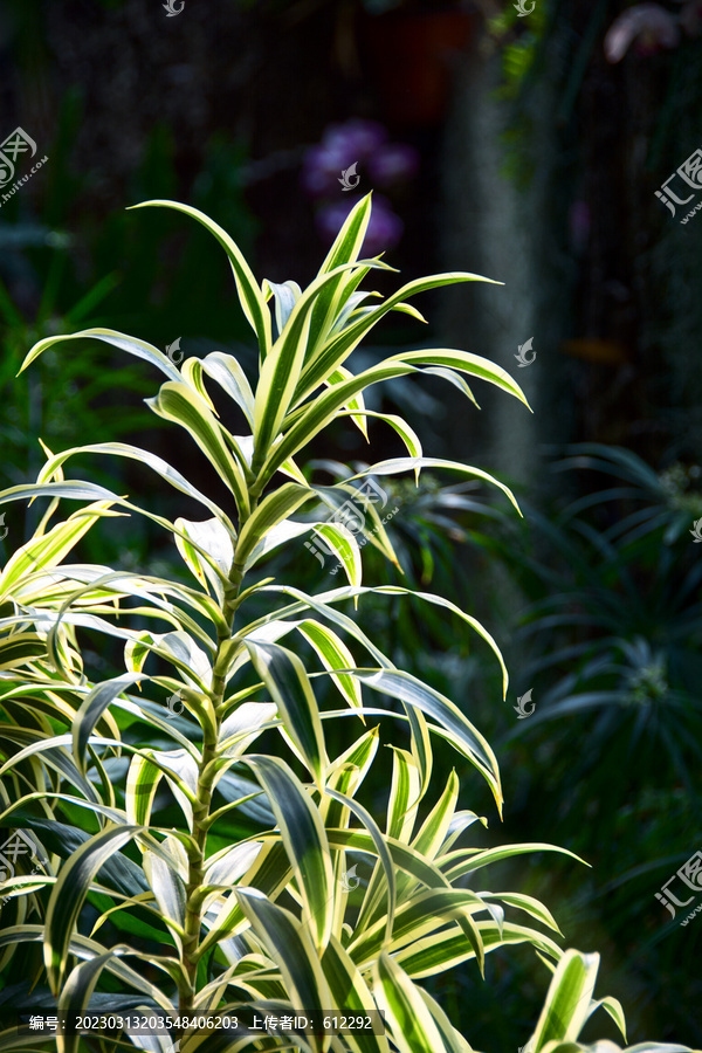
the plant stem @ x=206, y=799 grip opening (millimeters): 10
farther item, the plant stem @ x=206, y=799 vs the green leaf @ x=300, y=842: plant stem
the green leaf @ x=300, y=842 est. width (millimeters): 27
